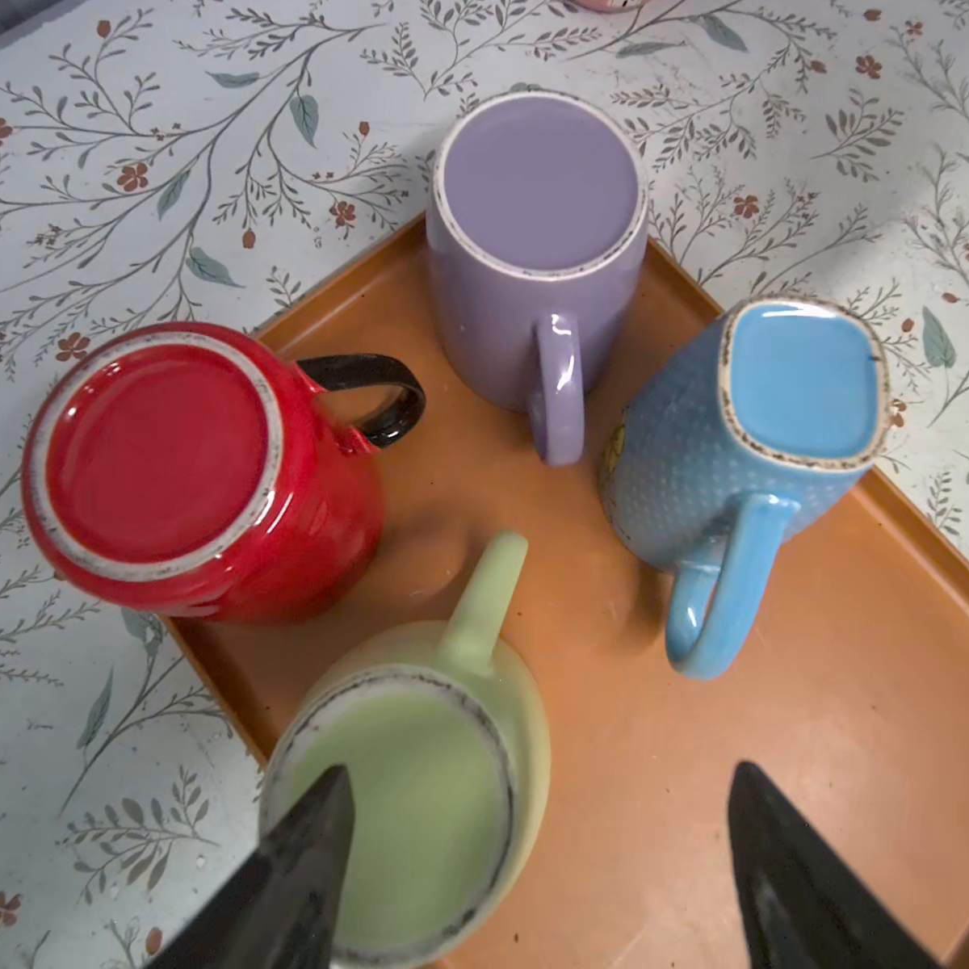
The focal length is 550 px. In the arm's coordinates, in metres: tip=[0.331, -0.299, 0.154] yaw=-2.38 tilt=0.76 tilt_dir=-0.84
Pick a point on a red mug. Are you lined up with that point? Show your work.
Red mug: pixel (202, 496)
Where the gripper would land, going straight down: (529, 764)
Error right in the image ≈ -0.093 m
Error up in the image ≈ 0.064 m
Image right, in the arm's axes = (cos(yaw), sin(yaw)) = (cos(-2.38), sin(-2.38)) = (-0.724, -0.690)
Image up, in the arm's axes = (-sin(yaw), cos(yaw)) = (0.690, -0.724)
Move = error right × image right + error up × image up = -0.093 × (-0.724, -0.690) + 0.064 × (0.690, -0.724) = (0.111, 0.018) m
Target = tip + move = (0.331, -0.299) + (0.111, 0.018) = (0.442, -0.281) m
Length of the move = √(0.111² + 0.018²) = 0.112 m
Lined up (within 0.02 m)? 0.112 ≥ 0.02, so no
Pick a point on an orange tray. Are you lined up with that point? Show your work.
Orange tray: pixel (896, 698)
Where the gripper would land, going straight down: (529, 764)
Error right in the image ≈ 0.161 m
Error up in the image ≈ 0.007 m
Image right, in the arm's axes = (cos(yaw), sin(yaw)) = (cos(-2.38), sin(-2.38)) = (-0.724, -0.690)
Image up, in the arm's axes = (-sin(yaw), cos(yaw)) = (0.690, -0.724)
Move = error right × image right + error up × image up = 0.161 × (-0.724, -0.690) + 0.007 × (0.690, -0.724) = (-0.112, -0.116) m
Target = tip + move = (0.331, -0.299) + (-0.112, -0.116) = (0.219, -0.415) m
Length of the move = √((-0.112)² + (-0.116)²) = 0.161 m
Lined up (within 0.02 m)? 0.161 ≥ 0.02, so no
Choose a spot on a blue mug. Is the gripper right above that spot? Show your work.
Blue mug: pixel (751, 432)
Where the gripper would land, going straight down: (529, 764)
Error right in the image ≈ 0.060 m
Error up in the image ≈ 0.077 m
Image right, in the arm's axes = (cos(yaw), sin(yaw)) = (cos(-2.38), sin(-2.38)) = (-0.724, -0.690)
Image up, in the arm's axes = (-sin(yaw), cos(yaw)) = (0.690, -0.724)
Move = error right × image right + error up × image up = 0.060 × (-0.724, -0.690) + 0.077 × (0.690, -0.724) = (0.010, -0.097) m
Target = tip + move = (0.331, -0.299) + (0.010, -0.097) = (0.341, -0.396) m
Length of the move = √(0.010² + (-0.097)²) = 0.098 m
Lined up (within 0.02 m)? 0.098 ≥ 0.02, so no
